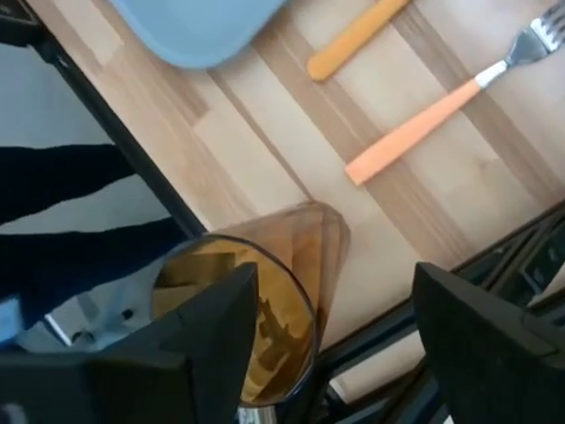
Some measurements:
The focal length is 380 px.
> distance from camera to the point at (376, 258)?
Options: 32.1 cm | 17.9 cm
32.1 cm
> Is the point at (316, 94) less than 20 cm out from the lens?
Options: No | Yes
No
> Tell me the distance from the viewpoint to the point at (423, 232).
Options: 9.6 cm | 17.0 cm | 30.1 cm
30.1 cm
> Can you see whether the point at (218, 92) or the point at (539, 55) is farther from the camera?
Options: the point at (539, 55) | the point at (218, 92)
the point at (218, 92)
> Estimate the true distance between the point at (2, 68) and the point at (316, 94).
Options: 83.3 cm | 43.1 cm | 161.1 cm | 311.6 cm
161.1 cm
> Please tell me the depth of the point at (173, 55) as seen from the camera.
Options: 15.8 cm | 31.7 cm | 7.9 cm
31.7 cm
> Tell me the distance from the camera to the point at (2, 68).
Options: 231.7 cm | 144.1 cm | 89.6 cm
144.1 cm
